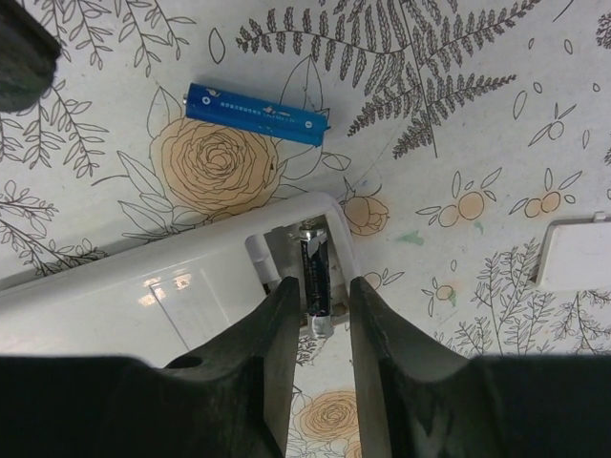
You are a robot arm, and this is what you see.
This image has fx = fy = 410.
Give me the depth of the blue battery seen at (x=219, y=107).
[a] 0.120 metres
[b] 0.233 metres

[a] 0.120 metres

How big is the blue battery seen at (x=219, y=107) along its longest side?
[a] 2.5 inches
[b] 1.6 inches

[b] 1.6 inches

